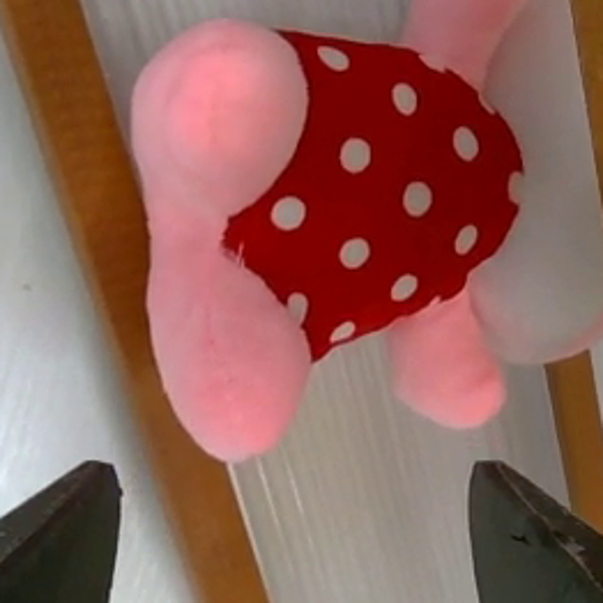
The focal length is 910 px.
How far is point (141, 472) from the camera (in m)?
0.27
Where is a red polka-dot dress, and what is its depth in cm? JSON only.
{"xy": [394, 199], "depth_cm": 21.2}
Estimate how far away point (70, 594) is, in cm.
11.7
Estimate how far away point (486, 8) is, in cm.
22.1
